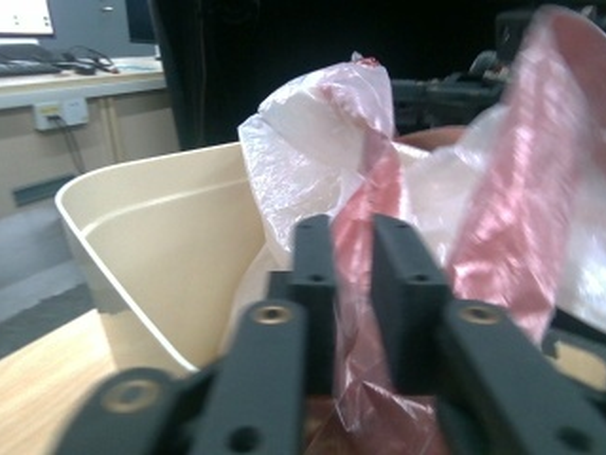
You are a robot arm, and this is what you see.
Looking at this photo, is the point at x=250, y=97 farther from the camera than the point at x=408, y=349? yes
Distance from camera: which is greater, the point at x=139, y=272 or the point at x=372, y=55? the point at x=372, y=55
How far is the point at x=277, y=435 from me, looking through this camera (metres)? about 0.045m
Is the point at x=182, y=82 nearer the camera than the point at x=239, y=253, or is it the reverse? the point at x=239, y=253
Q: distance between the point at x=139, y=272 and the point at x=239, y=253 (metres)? about 0.062m
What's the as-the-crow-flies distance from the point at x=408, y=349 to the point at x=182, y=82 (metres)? about 1.527m
